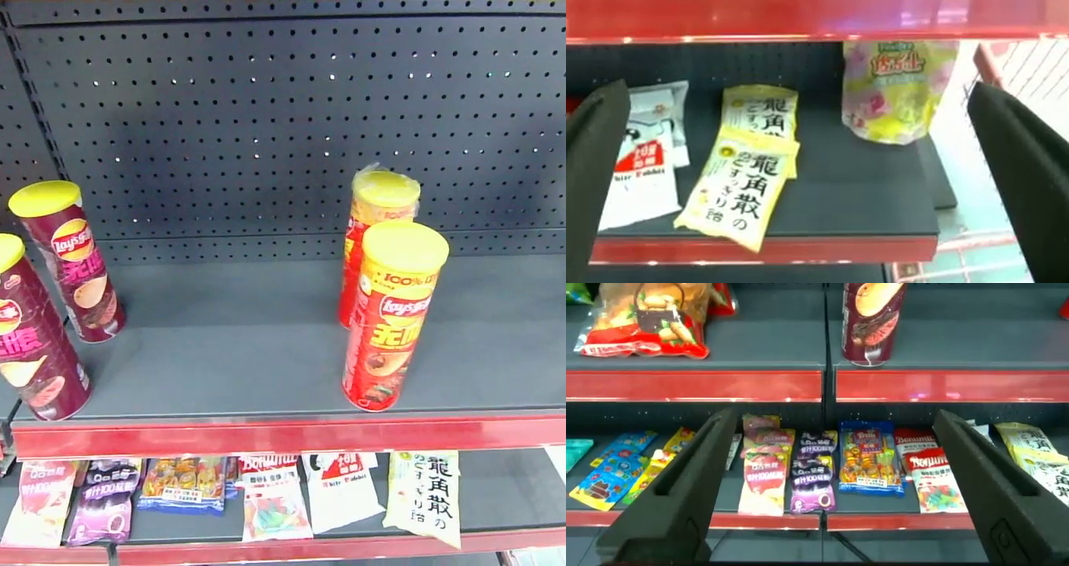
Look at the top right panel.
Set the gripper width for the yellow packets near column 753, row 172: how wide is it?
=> About 12.1 centimeters across.
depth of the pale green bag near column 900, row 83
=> That's 68.7 centimeters.
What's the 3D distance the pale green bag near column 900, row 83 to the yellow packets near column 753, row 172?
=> Straight line: 26.4 centimeters.
